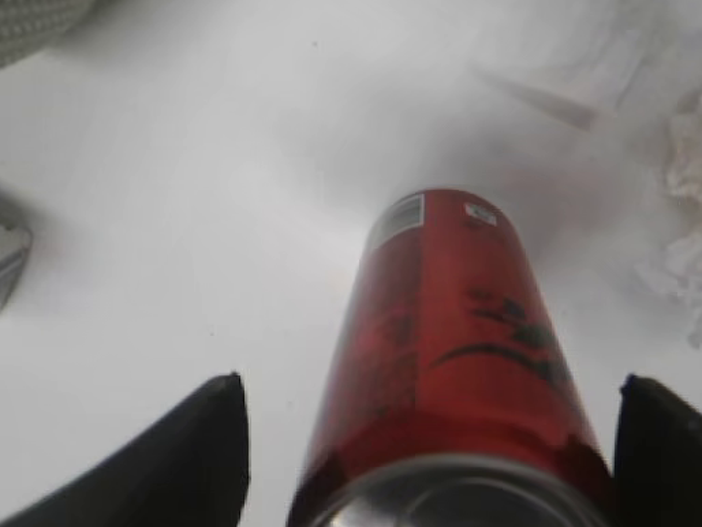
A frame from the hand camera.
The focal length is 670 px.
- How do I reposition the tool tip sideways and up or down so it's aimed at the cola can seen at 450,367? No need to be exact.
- right by 3 millimeters, then up by 16 millimeters
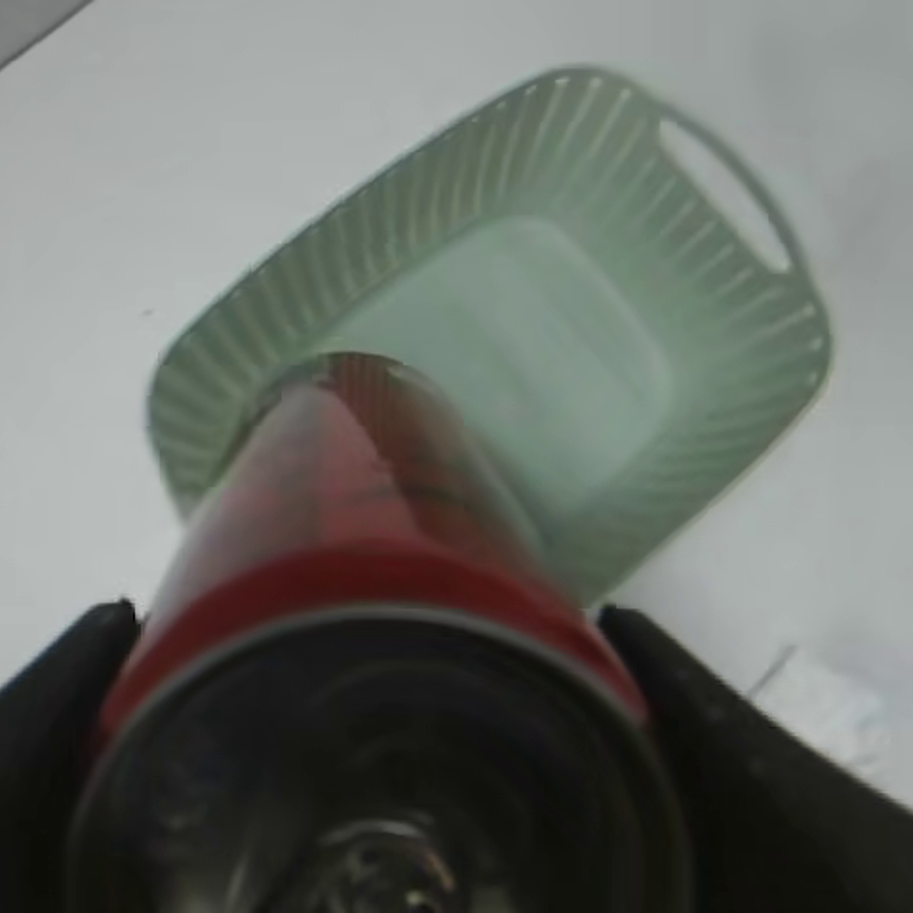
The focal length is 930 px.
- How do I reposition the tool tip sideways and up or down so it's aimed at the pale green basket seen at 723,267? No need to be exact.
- right by 144 millimeters, then up by 4 millimeters
